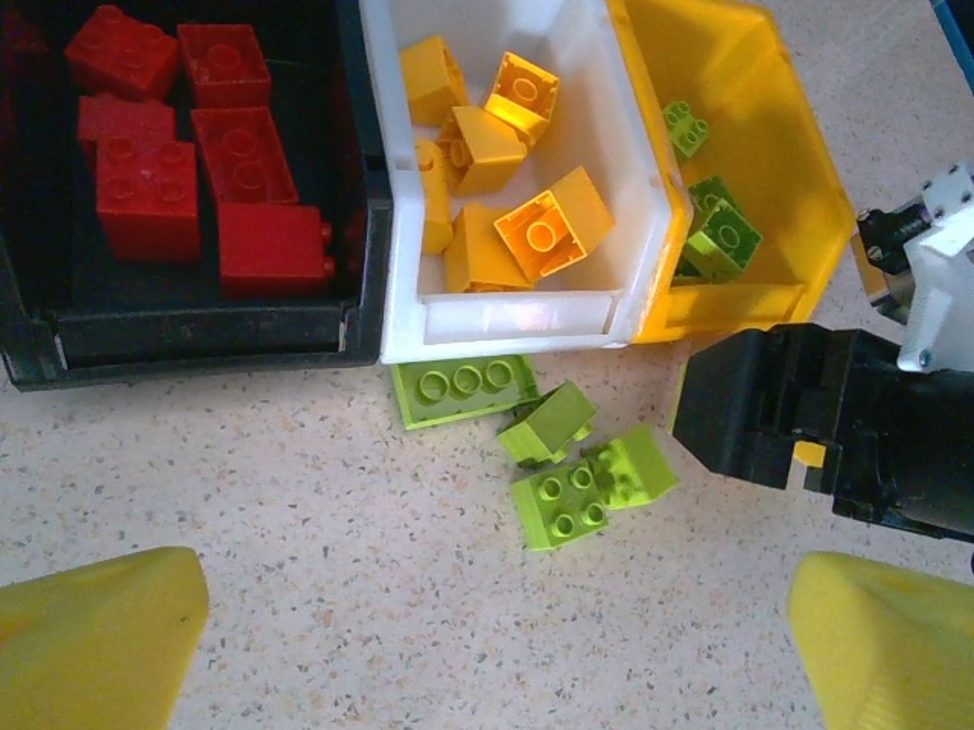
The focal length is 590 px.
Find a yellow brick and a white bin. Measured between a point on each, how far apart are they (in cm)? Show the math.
Yellow brick: at (559, 227), depth ≈ 24.7 cm
White bin: at (589, 304), depth ≈ 26.4 cm
Offset in the image plane ≈ 3.4 cm
Depth offset = 26.4 − 24.7 = 1.7 cm
Straight-line distance = √(offset in the image plane² + depth offset²) = √(3.4² + 1.7²) = 3.8 cm
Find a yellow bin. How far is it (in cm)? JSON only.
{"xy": [711, 53], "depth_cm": 34.7}
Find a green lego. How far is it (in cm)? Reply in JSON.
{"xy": [445, 391], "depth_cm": 25.9}
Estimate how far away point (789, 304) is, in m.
0.319
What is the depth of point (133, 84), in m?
0.240
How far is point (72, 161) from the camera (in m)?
0.240
